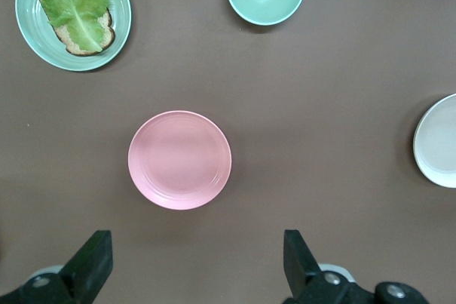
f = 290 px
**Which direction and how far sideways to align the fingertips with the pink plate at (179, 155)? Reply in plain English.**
My estimate is 0.066 meters to the left.

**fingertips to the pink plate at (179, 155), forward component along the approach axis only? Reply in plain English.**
Roughly 0.418 meters.

